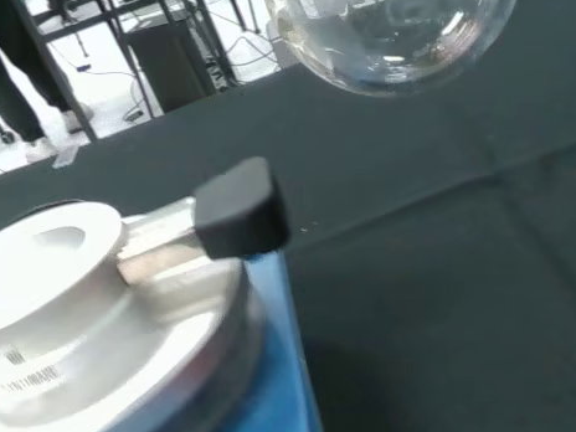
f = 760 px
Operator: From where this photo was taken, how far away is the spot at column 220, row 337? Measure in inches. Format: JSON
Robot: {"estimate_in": 10.0}
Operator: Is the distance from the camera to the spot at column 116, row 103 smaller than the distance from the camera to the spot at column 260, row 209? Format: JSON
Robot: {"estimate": false}
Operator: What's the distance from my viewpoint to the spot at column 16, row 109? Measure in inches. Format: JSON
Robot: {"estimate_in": 139.5}
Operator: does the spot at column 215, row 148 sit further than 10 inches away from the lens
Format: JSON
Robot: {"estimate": true}
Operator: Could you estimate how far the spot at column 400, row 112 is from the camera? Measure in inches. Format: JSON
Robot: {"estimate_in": 22.7}
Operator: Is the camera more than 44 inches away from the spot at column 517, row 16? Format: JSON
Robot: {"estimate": false}
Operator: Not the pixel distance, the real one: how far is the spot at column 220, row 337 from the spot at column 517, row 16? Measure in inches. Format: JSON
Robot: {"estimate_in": 20.2}
